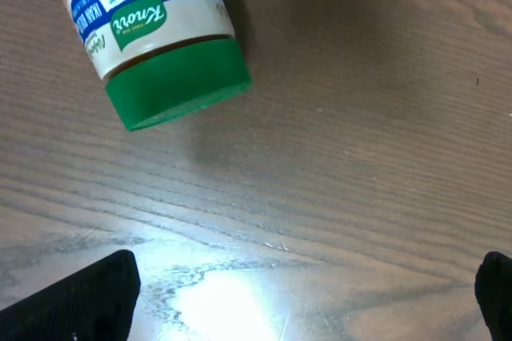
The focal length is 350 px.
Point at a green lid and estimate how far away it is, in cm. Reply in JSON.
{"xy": [180, 84], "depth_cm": 14.9}
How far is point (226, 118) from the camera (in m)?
0.215
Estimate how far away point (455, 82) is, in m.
0.245
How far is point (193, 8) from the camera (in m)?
0.149
